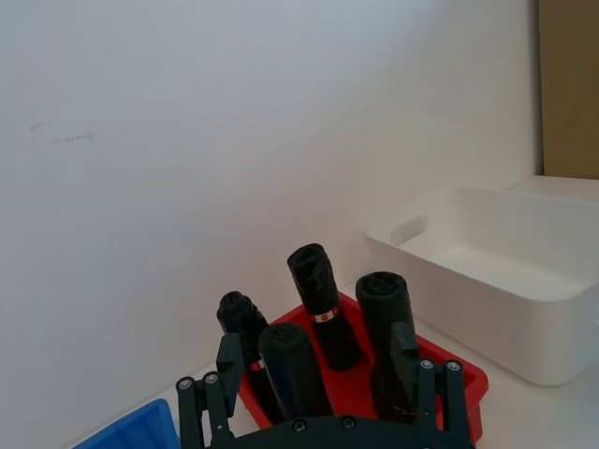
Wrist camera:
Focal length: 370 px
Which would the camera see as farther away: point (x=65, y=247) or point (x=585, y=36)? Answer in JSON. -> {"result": "point (x=585, y=36)"}
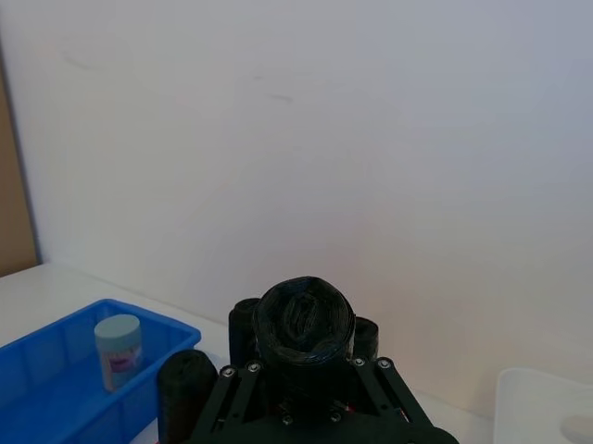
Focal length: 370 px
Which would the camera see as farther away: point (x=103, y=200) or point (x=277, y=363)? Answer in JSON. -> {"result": "point (x=103, y=200)"}
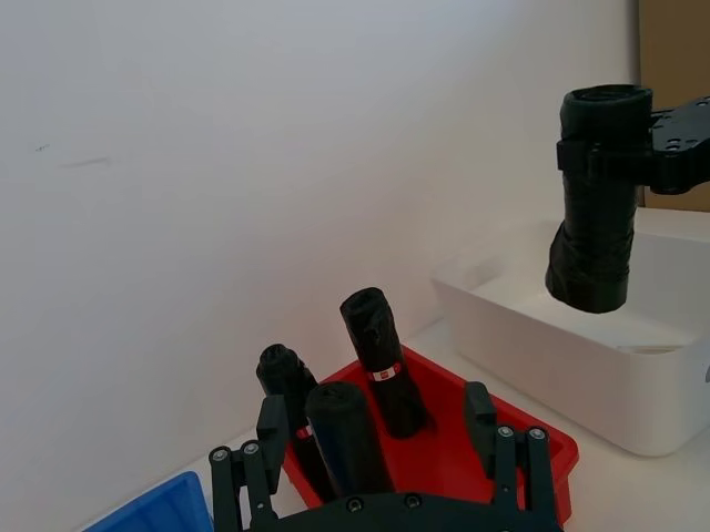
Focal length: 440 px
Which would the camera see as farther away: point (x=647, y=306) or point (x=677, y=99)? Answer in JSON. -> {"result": "point (x=677, y=99)"}
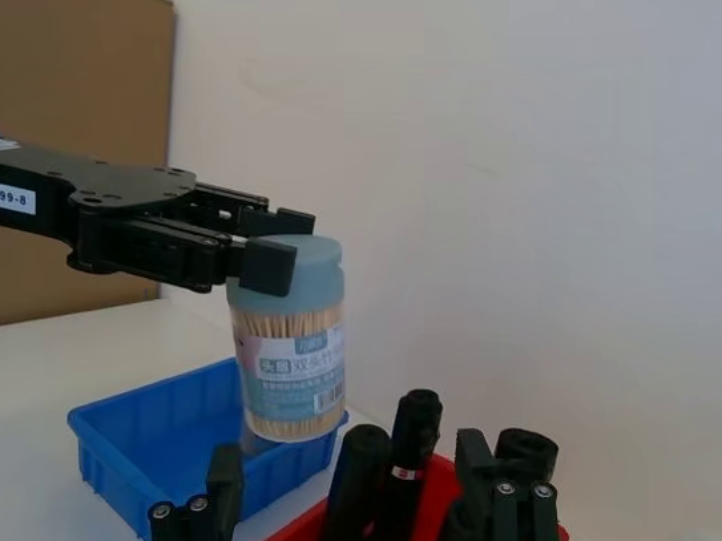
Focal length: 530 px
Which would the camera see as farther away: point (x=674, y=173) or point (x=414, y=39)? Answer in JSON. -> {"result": "point (x=414, y=39)"}
